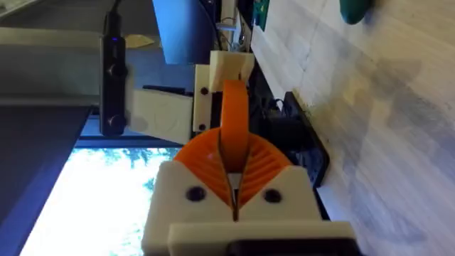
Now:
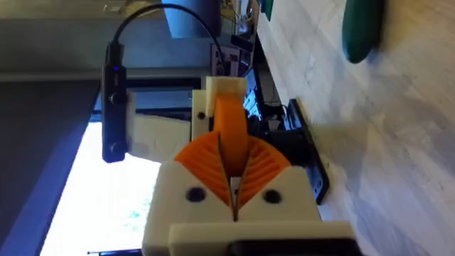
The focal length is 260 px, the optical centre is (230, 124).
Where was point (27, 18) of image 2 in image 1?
[22, 44]
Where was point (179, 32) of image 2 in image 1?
[174, 57]
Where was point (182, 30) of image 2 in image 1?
[177, 55]
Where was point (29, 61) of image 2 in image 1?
[18, 85]
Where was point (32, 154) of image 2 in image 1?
[9, 180]
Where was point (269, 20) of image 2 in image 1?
[263, 30]
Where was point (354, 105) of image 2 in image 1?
[352, 70]
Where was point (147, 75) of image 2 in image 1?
hidden
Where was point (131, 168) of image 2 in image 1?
[114, 199]
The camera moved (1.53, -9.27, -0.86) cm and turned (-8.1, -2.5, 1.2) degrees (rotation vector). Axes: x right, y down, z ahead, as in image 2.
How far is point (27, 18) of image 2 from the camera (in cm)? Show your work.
Same point in image 1: (22, 44)
Lens distortion: small
Corrected for the turn = (22, 44) rotated by (8.1, 2.5, -1.2) degrees = (28, 10)
Shift in y = 10 − 18 = -8 px, too small to triangulate
Estimated depth ≈ 279.5 cm
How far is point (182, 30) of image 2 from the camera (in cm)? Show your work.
Same point in image 1: (177, 55)
Lens distortion: small
Corrected for the turn = (177, 55) rotated by (8.1, 2.5, -1.2) degrees = (185, 16)
Shift in y = 16 − 30 = -14 px
Pixels from centre = 16 − 124 = -108 px
Depth = (focal length × move down − pixels from centre × move ahead) ÷ shift = (260 × (-9.27) − (-108) × (-0.86)) ÷ (-14) = (-2410.2 − 92.88) ÷ (-14) = -2503.08 ÷ (-14) = 178.8 cm
